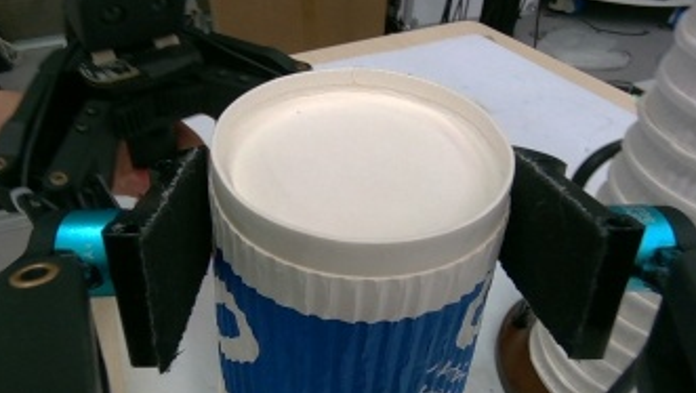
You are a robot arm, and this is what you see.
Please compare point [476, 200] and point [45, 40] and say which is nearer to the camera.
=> Should be point [476, 200].
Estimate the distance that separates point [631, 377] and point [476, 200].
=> Estimated: 14.7 cm.
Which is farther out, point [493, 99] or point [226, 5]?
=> Point [226, 5], by depth.
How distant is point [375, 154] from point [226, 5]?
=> That's roughly 193.9 cm.
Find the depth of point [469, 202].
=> Depth: 8.4 cm.
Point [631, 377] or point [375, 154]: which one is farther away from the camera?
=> Point [631, 377], by depth.
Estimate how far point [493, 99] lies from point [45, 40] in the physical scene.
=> I'd say 269.8 cm.
